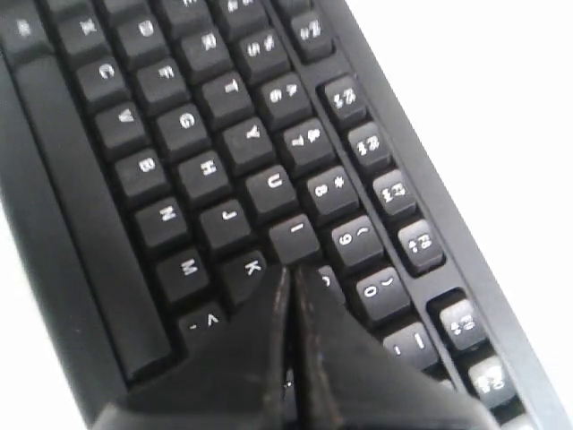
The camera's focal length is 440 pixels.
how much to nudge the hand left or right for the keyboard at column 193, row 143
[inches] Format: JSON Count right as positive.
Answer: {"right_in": -1.3}
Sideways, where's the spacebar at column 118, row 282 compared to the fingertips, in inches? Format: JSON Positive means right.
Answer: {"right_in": -2.2}
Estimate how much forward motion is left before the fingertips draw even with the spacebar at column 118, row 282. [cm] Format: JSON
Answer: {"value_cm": 2.6}
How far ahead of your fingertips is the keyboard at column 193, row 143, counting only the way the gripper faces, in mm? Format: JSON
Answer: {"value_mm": 50}
